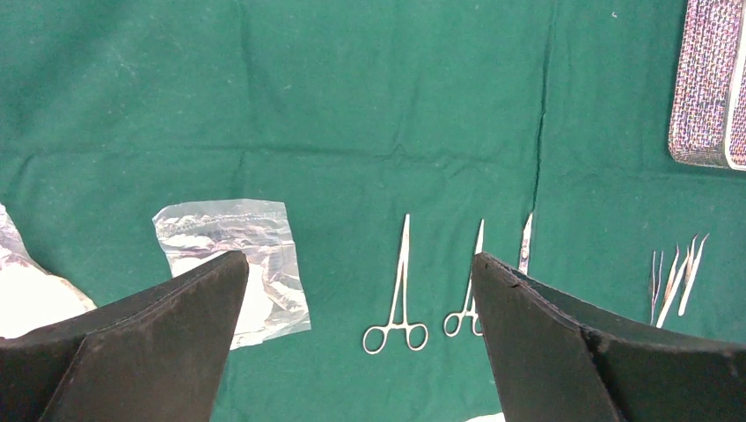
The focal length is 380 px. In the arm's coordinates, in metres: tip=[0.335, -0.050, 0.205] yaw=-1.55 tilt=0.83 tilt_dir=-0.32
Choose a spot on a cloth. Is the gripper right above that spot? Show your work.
Cloth: pixel (369, 112)
Where the gripper would land: (290, 211)
Gap right in the picture: about 0.071 m
Gap up in the picture: about 0.088 m
Picture right, in the arm's axes = (cos(yaw), sin(yaw)) = (cos(-1.55), sin(-1.55)) = (0.021, -1.000)
Picture up, in the arm's axes = (-sin(yaw), cos(yaw)) = (1.000, 0.021)
Move = gap right * picture right + gap up * picture up = 0.071 * (0.021, -1.000) + 0.088 * (1.000, 0.021) = (0.089, -0.069) m
Goal = tip + move = (0.335, -0.050) + (0.089, -0.069) = (0.424, -0.119) m
Distance to move = sqrt(0.089^2 + (-0.069)^2) = 0.113 m
Lined up (within 0.02 m)? 0.113 >= 0.02, so no
